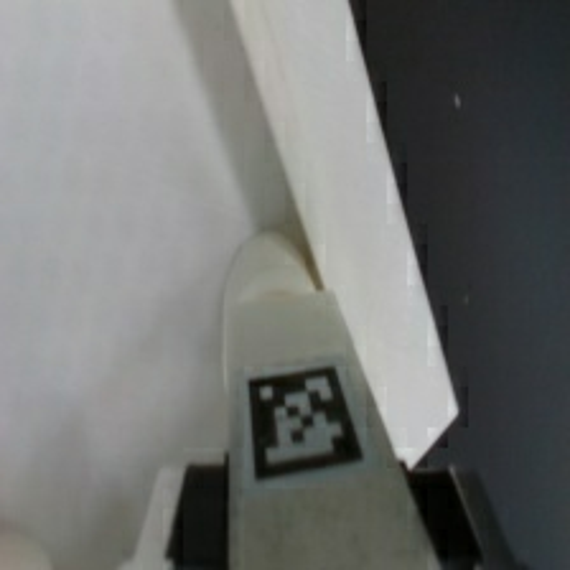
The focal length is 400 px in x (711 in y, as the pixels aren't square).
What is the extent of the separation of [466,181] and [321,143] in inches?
2.78

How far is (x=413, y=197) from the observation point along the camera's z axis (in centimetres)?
15.0

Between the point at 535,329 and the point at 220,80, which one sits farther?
the point at 535,329

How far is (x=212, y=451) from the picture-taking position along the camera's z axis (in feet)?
0.50

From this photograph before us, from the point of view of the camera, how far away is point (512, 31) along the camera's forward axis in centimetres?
14.4

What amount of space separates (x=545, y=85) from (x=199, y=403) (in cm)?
14.5

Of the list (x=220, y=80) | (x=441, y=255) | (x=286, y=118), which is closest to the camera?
(x=286, y=118)

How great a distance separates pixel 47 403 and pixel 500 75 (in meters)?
0.17

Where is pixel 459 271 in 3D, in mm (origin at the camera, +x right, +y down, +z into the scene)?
(67, -2, 158)

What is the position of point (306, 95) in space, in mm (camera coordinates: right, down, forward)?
(5, -28, 109)

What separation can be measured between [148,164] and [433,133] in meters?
0.10

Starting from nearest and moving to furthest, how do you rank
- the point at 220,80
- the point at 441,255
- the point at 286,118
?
the point at 286,118
the point at 220,80
the point at 441,255

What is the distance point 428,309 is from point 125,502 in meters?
0.12

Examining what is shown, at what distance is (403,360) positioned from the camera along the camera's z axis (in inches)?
5.03

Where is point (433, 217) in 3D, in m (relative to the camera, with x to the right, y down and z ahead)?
(0.055, -0.013, 0.152)

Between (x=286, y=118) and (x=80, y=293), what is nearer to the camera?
(x=286, y=118)

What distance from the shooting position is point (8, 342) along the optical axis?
136 millimetres

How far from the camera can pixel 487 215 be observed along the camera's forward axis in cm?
15.6

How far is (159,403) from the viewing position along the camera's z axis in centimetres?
14.7

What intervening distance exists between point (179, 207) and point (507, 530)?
16.5 cm

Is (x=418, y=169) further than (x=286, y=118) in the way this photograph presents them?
Yes

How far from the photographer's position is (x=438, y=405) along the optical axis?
0.13 metres

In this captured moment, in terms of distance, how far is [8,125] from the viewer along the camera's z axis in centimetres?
12.4
